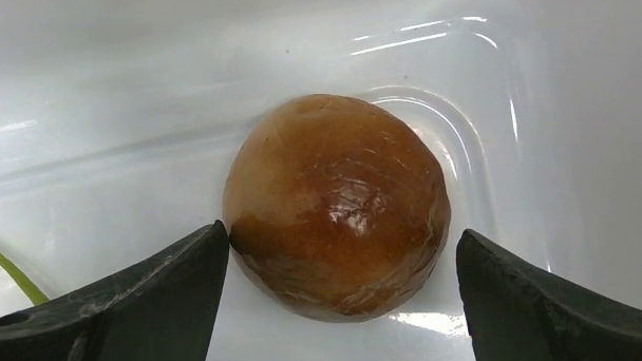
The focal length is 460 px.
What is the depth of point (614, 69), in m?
0.161
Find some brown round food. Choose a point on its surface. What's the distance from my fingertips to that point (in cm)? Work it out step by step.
Where the fingertips would meet: pixel (339, 242), depth ≈ 14.9 cm
Brown round food: pixel (336, 204), depth ≈ 12.3 cm
Forward = object depth − fingertip depth = 12.3 − 14.9 = -2.6 cm
Right of the fingertips ≈ -0.1 cm
Down from the fingertips ≈ -1.4 cm
Straight-line distance = √(forward² + right² + down²) = √((-2.6)² + (-0.1)² + (-1.4)²) = 3.0 cm
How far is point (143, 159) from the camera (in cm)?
16.1
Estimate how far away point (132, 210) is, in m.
0.163
